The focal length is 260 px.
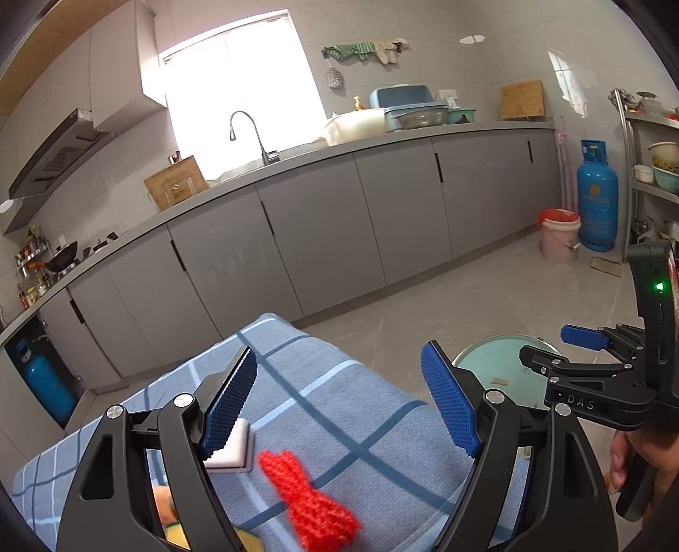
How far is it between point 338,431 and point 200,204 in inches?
40.06

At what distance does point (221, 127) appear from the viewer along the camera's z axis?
1.30m

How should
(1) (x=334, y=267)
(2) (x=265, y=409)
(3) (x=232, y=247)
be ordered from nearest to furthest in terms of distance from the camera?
(2) (x=265, y=409) < (3) (x=232, y=247) < (1) (x=334, y=267)

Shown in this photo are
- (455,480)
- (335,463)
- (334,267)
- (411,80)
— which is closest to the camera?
(455,480)

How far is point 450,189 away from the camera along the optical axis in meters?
1.18

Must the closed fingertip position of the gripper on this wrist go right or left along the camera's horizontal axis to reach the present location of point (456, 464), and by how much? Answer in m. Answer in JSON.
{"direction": "right", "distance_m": 0.097}

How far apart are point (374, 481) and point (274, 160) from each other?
1503 millimetres

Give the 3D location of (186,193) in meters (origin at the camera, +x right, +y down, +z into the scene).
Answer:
(-0.856, -0.482, 1.264)

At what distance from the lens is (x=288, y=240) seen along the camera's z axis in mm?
1096

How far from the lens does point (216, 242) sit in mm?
1024

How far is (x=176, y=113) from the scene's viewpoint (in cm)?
118.2

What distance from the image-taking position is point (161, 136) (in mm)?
1210

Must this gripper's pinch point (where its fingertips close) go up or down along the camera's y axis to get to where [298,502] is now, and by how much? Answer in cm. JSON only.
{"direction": "down", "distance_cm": 13.9}

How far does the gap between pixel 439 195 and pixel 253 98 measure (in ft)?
4.07

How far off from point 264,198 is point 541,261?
148.1 centimetres

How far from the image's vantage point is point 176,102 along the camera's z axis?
115.2cm

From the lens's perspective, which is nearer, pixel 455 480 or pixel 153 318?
pixel 455 480

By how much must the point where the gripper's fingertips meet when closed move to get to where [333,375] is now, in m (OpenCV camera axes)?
(-0.003, 0.081, 0.167)

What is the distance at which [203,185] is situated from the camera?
1.31 m

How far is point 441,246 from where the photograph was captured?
1.29m

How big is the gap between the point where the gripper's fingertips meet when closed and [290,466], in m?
0.14

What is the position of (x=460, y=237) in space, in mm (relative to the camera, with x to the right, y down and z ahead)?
(670, -220, 1298)

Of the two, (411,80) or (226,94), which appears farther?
(411,80)

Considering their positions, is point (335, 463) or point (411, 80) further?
point (411, 80)

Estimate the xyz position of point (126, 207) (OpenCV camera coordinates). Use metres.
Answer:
(-1.407, -0.479, 1.290)

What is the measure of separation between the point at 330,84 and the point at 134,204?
4.881 ft

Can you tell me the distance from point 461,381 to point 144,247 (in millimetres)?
1261
